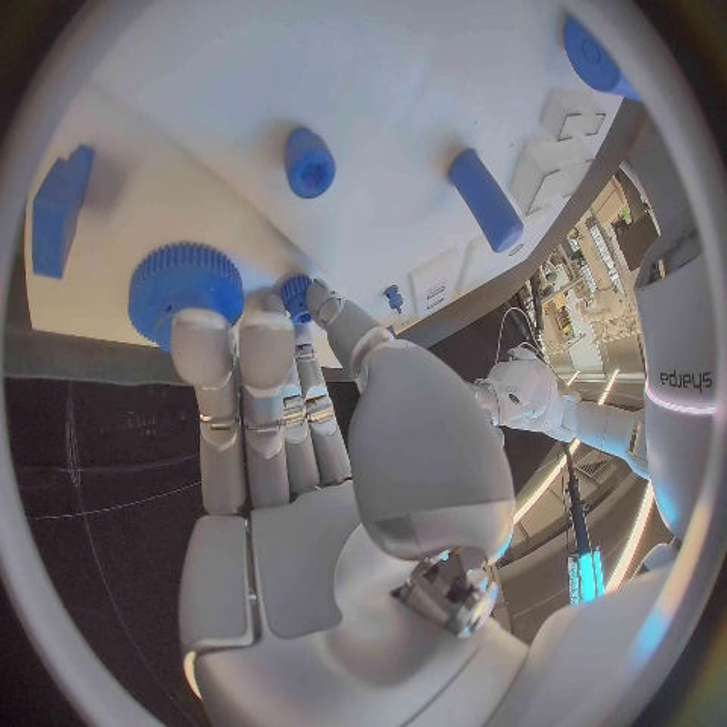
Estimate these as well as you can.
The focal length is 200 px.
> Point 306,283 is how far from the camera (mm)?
124 mm
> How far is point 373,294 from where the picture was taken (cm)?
18.2 cm
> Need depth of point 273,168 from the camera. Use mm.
50 mm
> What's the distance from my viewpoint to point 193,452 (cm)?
54.8 cm
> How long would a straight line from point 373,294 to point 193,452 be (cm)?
75.1 cm
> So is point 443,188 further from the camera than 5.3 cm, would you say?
Yep
